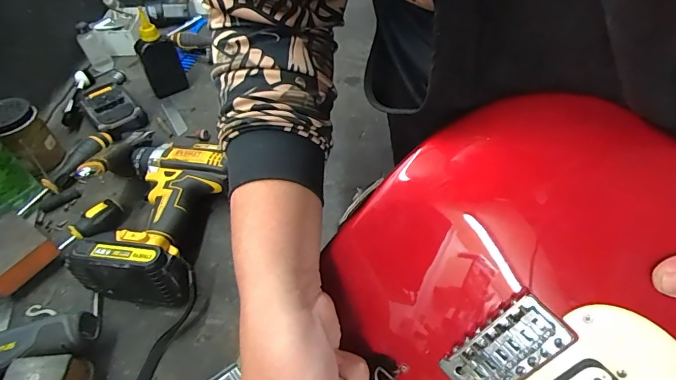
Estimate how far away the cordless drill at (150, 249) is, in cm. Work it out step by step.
Endpoints: (171, 143), (118, 300)
Actual size ~ 19.8 cm
Apparent size = sqrt((171 - 118)**2 + (300 - 143)**2) = 166 px
Focal length ~ 400 px
Depth = focal length * actual size / apparent size = 400 * 19.8 / 166 = 47.7 cm
